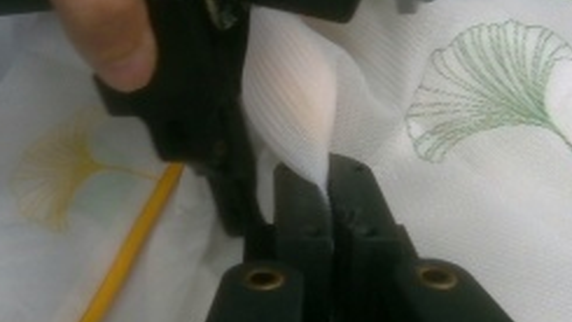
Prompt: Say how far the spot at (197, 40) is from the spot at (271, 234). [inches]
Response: I get 3 inches.

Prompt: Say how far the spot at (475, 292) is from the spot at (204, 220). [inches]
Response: I get 6 inches.

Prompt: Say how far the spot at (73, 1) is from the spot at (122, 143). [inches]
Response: I get 4 inches.

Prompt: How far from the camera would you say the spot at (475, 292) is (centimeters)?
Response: Roughly 7 centimeters from the viewpoint.

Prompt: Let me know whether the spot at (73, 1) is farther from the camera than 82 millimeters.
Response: Yes.

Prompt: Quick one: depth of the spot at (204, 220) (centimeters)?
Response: Approximately 20 centimeters.

